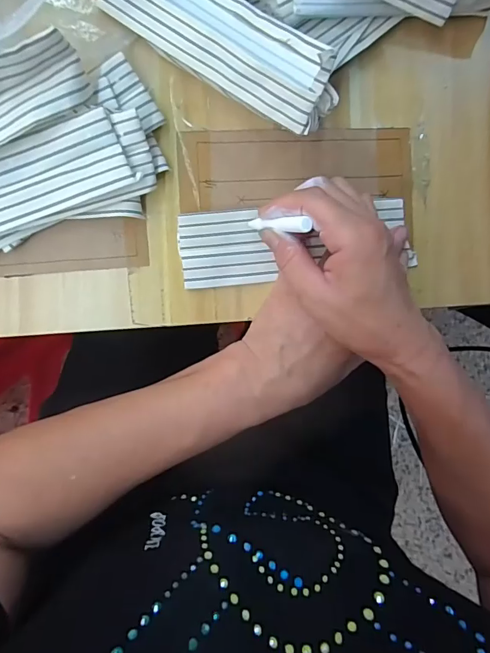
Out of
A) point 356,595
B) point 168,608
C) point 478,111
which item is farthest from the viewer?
point 478,111

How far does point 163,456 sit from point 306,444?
193 mm

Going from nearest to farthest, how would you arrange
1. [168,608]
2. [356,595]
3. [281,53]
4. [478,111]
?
[168,608] < [356,595] < [281,53] < [478,111]

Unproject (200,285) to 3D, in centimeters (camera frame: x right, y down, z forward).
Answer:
(-3.2, -3.1, 30.9)

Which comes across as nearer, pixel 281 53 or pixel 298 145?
pixel 281 53

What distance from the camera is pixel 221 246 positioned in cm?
30.3

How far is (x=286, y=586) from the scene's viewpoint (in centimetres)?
22.4

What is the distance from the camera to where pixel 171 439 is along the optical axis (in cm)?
28.3

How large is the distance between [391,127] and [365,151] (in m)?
0.03

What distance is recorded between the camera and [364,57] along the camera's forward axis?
0.30 m

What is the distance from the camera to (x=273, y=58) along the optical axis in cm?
25.1

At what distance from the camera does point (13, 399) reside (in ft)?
2.16

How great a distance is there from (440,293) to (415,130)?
0.13m

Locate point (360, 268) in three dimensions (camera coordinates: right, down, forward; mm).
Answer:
(64, -33, 235)

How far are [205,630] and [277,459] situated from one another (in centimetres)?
25.7

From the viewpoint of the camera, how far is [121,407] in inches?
10.98

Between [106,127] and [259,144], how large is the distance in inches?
4.20

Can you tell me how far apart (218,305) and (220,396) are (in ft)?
0.23

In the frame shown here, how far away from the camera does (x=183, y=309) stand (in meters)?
0.32

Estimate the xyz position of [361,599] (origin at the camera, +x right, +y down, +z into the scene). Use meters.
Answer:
(0.054, 0.126, 0.216)

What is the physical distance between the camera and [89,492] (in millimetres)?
272

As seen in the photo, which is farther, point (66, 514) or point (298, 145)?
point (298, 145)

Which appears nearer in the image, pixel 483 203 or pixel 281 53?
pixel 281 53
